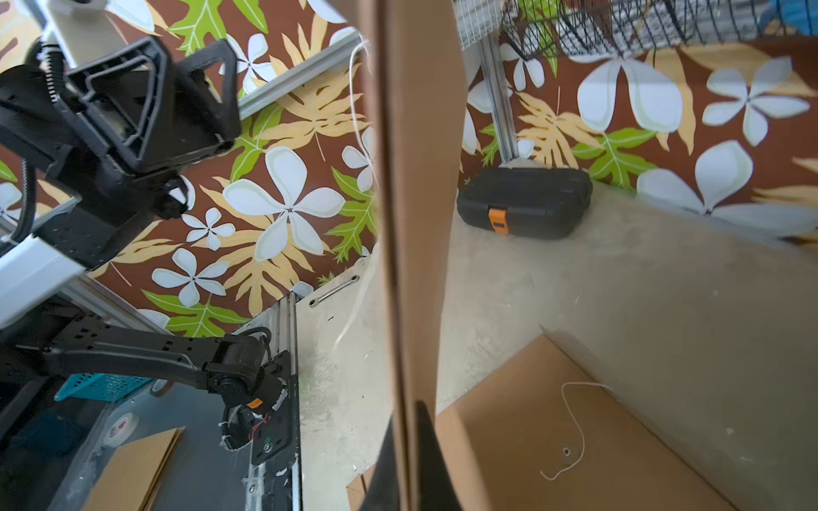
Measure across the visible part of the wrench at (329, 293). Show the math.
Physical size ≈ 14.1 cm
Endpoints: (309, 305), (358, 276)
Size in pixels = √((358 - 309)² + (305 - 276)²) = 57 px
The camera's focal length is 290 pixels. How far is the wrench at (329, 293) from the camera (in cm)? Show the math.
Distance = focal length · physical size / size in pixels = 290 · 14.1 / 57 = 71.7 cm
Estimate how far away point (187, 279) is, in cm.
68.7
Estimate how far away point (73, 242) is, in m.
0.242
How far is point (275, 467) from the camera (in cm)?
45.5
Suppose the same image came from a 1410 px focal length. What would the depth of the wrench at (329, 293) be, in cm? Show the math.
Distance = focal length · physical size / size in pixels = 1410 · 14.1 / 57 = 348.8 cm
